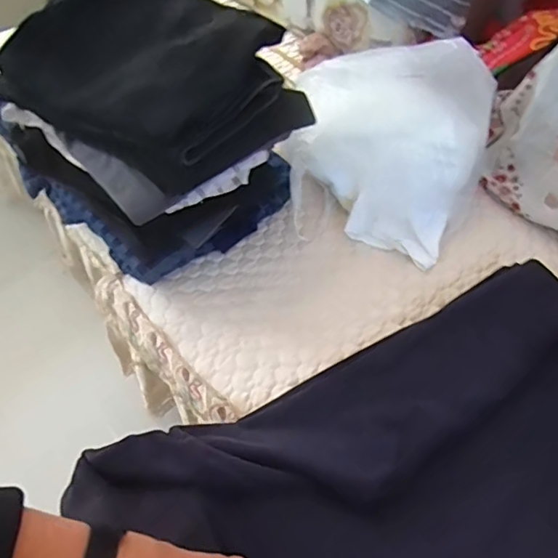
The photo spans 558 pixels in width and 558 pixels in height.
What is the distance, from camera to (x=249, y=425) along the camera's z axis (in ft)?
1.88

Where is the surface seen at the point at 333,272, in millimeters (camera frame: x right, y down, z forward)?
(78, -10, 744)

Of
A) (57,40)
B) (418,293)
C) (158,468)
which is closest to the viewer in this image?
(158,468)

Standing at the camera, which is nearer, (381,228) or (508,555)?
(508,555)

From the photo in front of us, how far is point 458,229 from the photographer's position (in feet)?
2.52

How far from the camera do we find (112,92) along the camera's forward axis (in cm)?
54.6

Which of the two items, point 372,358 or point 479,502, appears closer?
point 479,502

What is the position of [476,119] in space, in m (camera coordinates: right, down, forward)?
(0.275, -0.221, 0.723)

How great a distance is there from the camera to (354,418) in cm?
58.1

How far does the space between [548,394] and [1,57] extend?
77.0 cm

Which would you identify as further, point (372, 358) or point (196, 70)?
point (372, 358)

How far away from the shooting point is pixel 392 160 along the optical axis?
721mm

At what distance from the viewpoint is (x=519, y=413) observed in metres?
0.60

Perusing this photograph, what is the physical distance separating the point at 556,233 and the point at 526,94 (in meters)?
0.21

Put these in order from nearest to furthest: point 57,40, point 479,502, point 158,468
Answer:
point 158,468 < point 479,502 < point 57,40

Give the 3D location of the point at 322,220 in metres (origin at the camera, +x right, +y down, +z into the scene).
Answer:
(0.066, -0.088, 0.782)

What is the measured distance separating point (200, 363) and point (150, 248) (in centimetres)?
16.2

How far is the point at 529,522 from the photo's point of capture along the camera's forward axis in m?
0.52

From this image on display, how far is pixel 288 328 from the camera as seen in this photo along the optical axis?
689 millimetres

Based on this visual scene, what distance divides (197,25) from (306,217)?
0.979 feet

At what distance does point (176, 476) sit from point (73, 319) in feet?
3.36

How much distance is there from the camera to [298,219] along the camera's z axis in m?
0.78

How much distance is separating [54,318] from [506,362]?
46.43 inches
